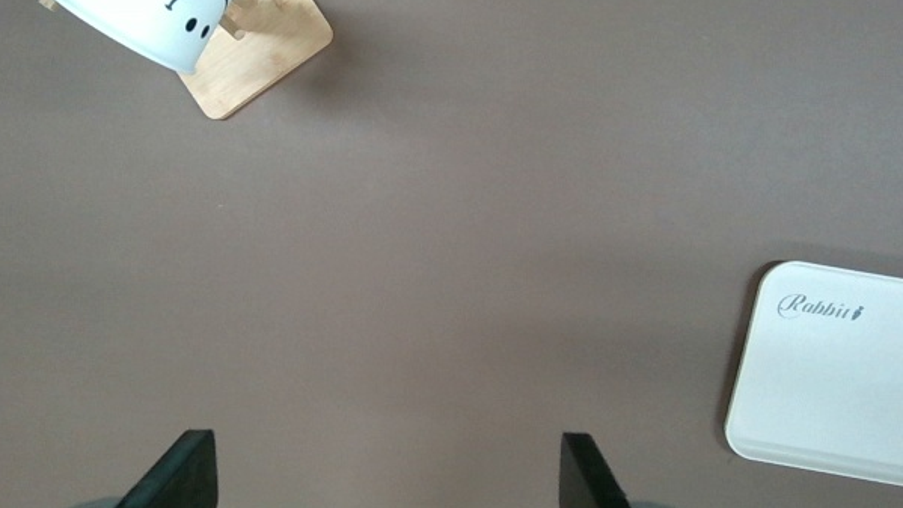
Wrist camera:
Looking at the image, how far left or right of the fingertips is the cup?
A: 14.3 centimeters left
B: 14.3 centimeters right
A: 14.3 centimeters left
Compute the depth of the cup in camera coordinates.
A: 59.6 centimeters
B: 33.5 centimeters
B: 33.5 centimeters
